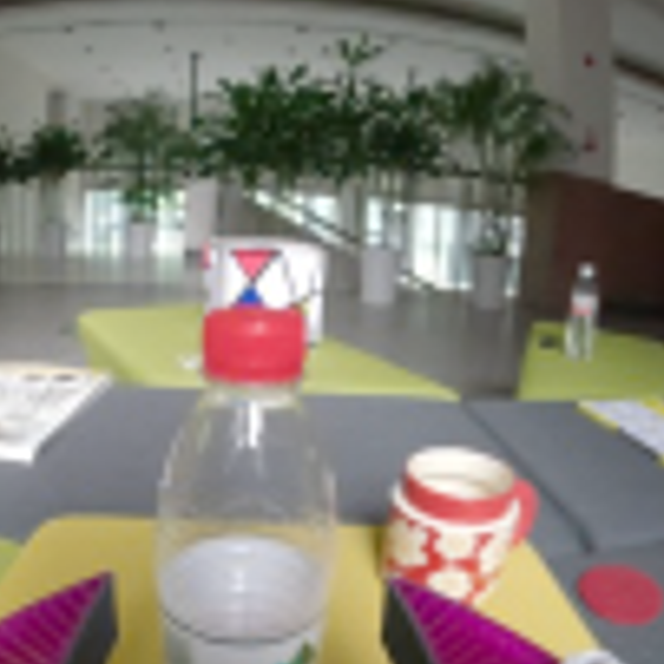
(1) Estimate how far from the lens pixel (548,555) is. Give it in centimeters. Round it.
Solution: 51 cm.
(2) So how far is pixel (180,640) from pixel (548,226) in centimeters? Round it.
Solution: 494 cm.
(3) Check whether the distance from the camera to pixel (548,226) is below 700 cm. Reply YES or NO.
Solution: YES.
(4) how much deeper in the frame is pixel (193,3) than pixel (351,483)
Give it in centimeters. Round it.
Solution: 458 cm.
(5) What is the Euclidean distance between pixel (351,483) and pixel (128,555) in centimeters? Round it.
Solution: 31 cm.
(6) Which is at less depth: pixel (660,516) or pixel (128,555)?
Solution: Pixel (128,555).
